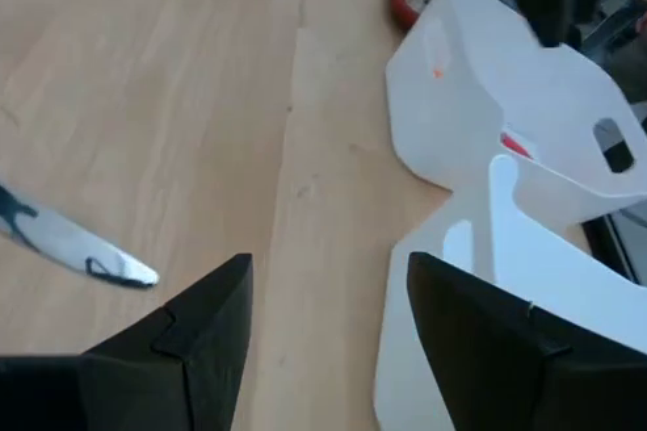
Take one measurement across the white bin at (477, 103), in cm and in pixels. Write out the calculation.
Physical size ≈ 20.4 cm
Edge pixels: (399, 49), (634, 203)
Size in the image = √((634 − 399)² + (203 − 49)²) = 281 px
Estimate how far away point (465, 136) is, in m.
0.258
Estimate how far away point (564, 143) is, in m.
0.377
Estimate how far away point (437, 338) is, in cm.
8.9
